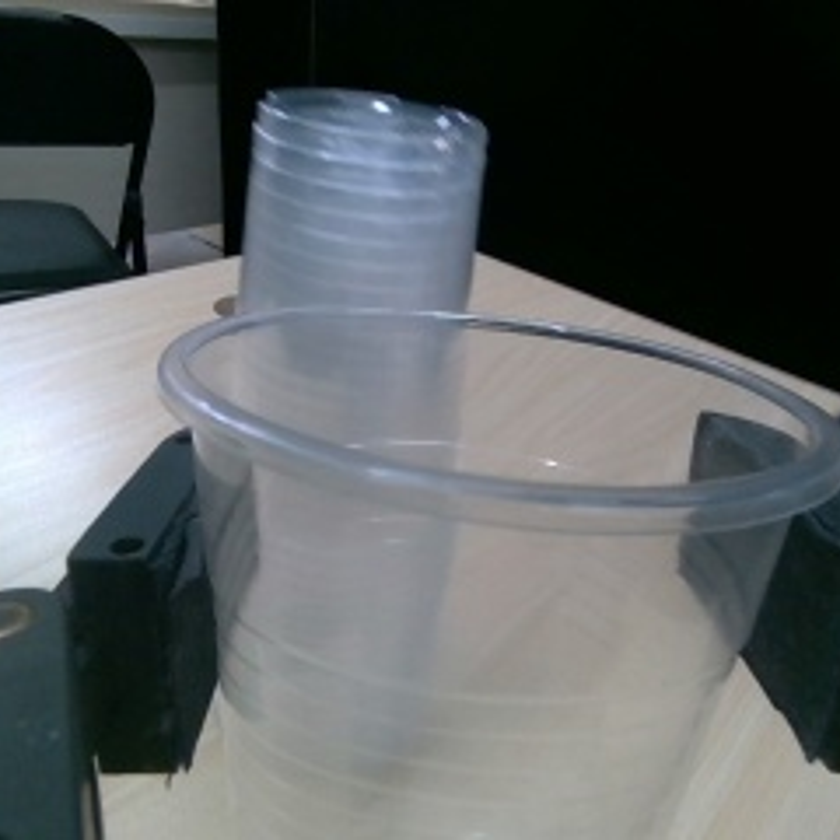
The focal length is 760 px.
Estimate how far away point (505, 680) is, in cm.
6.4
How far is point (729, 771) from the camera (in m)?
0.251
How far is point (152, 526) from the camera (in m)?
0.075
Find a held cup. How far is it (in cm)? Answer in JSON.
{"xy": [467, 628], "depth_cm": 6.2}
